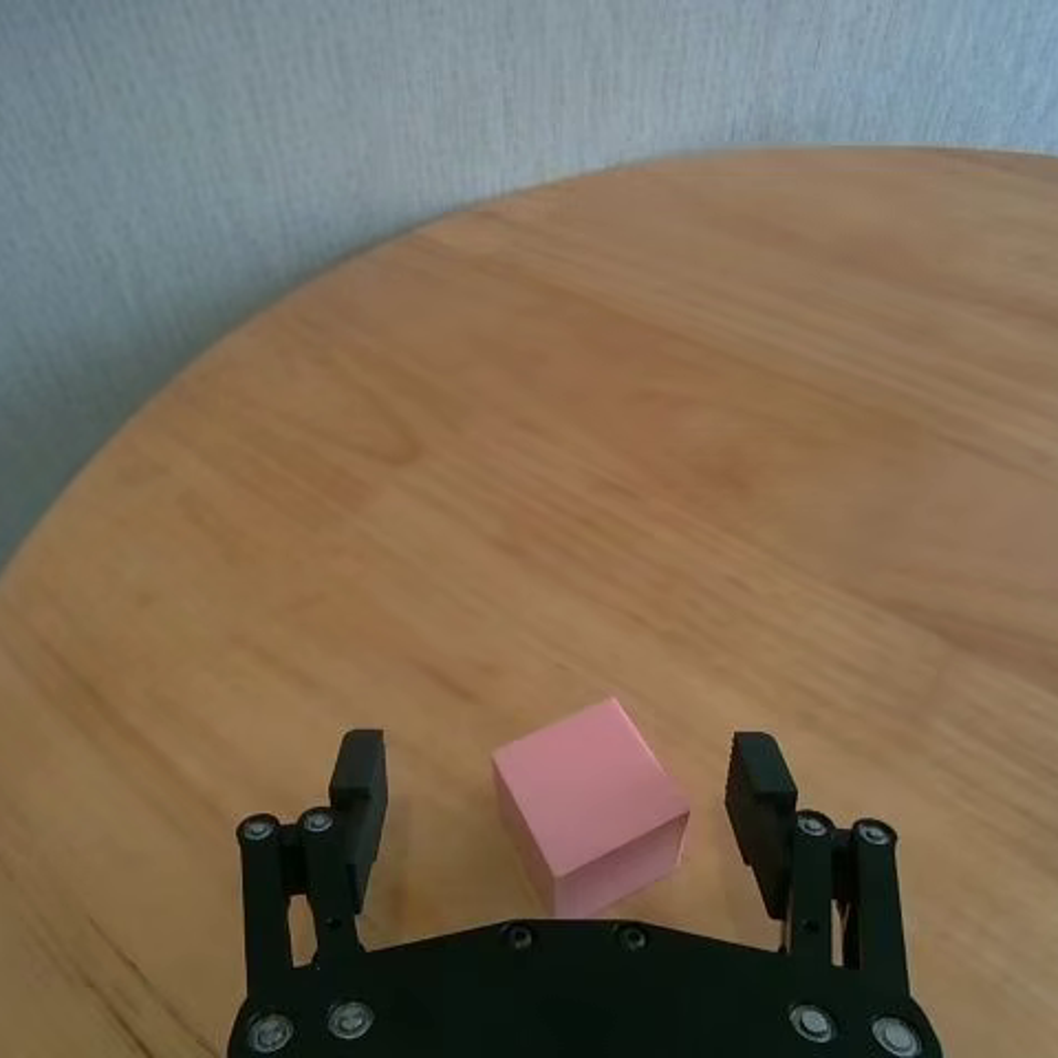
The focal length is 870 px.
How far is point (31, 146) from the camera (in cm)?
32.1
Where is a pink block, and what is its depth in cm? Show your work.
Location: (594, 810)
Edge pixels: (552, 725), (634, 889)
Apparent size = √((634 - 552)² + (889 - 725)²) = 183 px
Real size ≈ 3.9 cm
Depth = focal length · real size / apparent size = 870 · 3.9 / 183 = 18.5 cm
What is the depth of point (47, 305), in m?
0.362
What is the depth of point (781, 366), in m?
0.309
